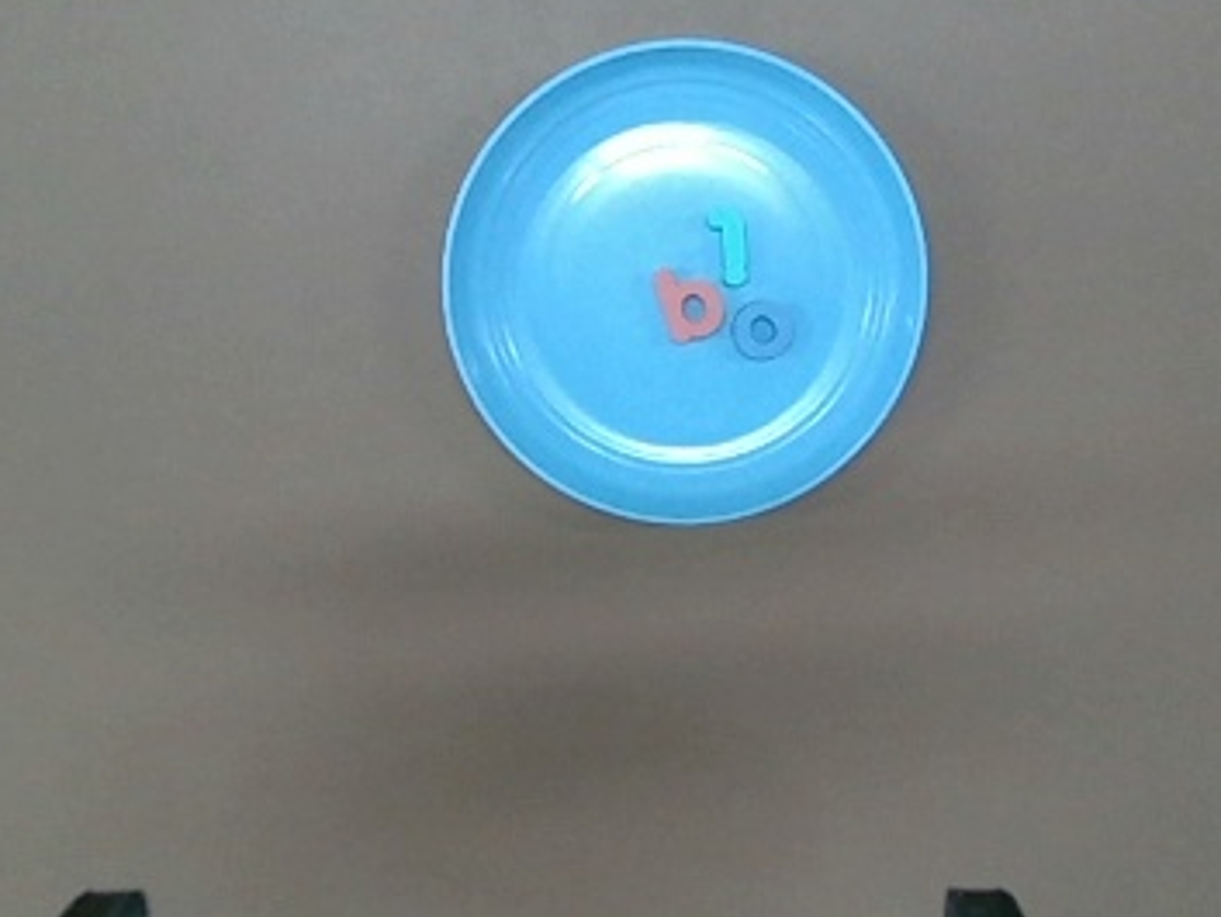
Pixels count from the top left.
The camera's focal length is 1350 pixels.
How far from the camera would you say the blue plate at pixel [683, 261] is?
56.3 centimeters

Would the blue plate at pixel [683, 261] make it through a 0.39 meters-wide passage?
yes

